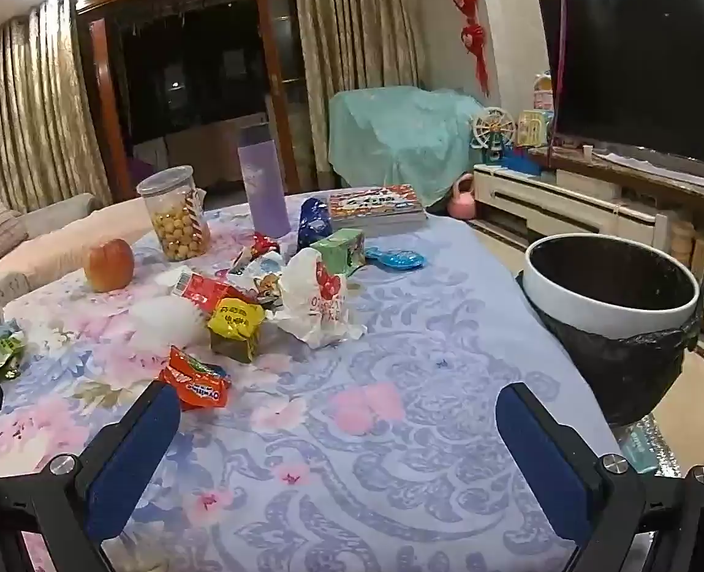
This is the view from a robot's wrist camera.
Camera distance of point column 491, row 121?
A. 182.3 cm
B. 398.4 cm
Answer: A.
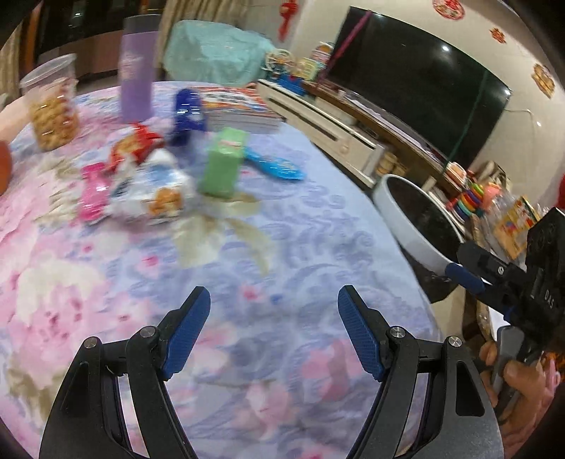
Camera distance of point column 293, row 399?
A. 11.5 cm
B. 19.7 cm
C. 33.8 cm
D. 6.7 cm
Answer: A.
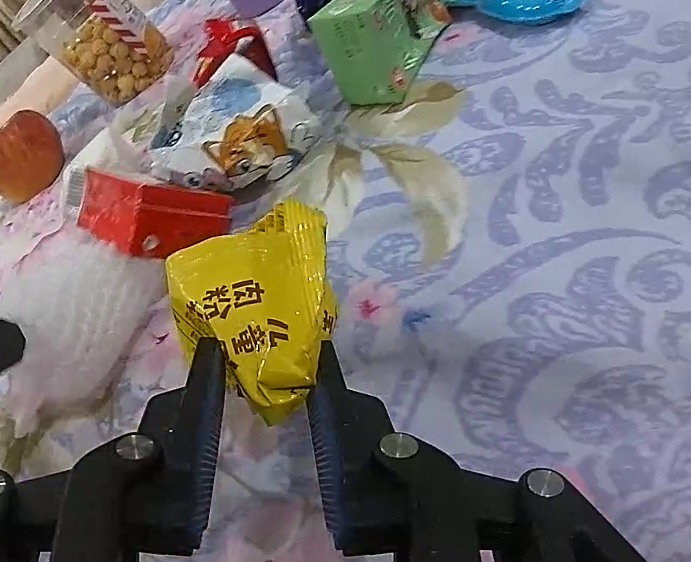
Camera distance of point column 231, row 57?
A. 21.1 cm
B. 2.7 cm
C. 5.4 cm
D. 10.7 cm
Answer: A.
